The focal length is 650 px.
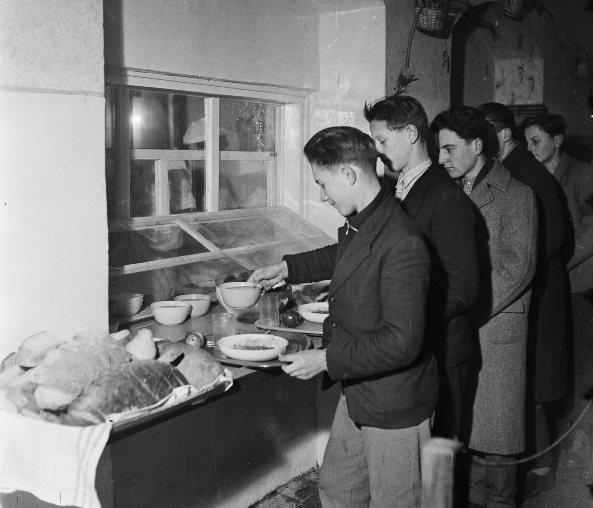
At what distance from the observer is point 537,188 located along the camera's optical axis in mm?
3137

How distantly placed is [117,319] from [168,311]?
0.64 feet

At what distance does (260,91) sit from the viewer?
3.34 m

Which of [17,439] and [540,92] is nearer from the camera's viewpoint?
[17,439]

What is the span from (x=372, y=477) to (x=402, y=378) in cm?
34

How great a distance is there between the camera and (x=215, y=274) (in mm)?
2816

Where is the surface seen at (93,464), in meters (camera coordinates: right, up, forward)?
(-0.50, -0.52, 1.62)

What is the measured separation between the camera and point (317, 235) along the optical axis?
3514mm

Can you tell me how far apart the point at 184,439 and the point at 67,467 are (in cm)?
117

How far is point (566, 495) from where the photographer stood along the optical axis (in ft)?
10.6

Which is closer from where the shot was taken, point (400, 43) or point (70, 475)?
point (70, 475)

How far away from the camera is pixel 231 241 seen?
3.13 metres

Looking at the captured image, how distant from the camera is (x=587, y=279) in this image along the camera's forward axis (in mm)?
4020

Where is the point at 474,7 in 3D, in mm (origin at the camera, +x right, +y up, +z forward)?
(1191, 1644, 4344)

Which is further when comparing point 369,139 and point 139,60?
point 139,60

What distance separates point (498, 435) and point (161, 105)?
2095mm

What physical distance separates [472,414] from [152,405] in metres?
1.70

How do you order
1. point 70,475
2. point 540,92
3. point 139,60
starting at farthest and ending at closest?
point 540,92
point 139,60
point 70,475

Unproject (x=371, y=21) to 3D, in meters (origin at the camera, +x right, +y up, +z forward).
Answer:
(0.39, 1.19, 3.33)

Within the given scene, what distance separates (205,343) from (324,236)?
1.40 meters

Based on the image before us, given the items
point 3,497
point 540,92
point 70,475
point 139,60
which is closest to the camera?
point 70,475

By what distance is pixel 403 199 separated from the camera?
244 centimetres

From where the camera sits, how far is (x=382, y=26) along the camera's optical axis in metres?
3.31
